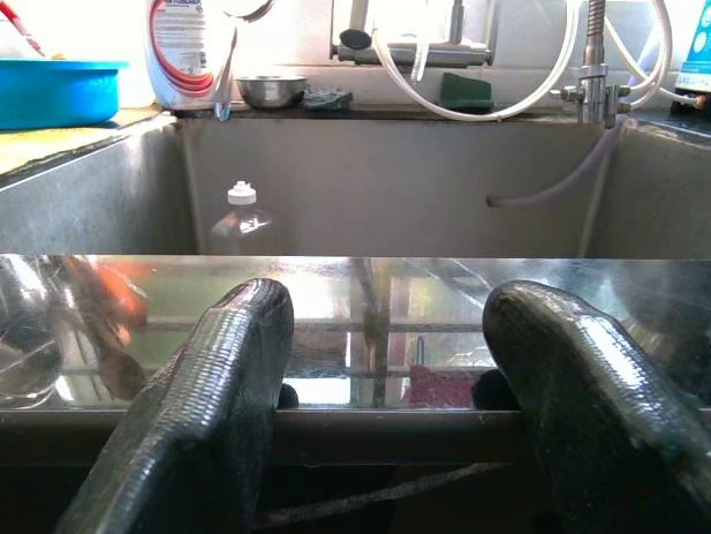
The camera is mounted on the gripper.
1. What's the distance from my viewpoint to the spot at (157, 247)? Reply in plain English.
That's 0.471 meters.
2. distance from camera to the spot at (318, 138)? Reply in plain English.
The camera is 0.537 meters from the spot at (318, 138).
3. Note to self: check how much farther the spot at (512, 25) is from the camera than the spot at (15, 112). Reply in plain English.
Roughly 0.151 meters farther from the camera.
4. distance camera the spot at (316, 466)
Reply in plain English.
It's about 0.093 meters away.
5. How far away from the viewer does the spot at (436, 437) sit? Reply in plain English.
Depth: 0.091 meters.
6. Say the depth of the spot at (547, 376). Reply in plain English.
Depth: 0.076 meters.
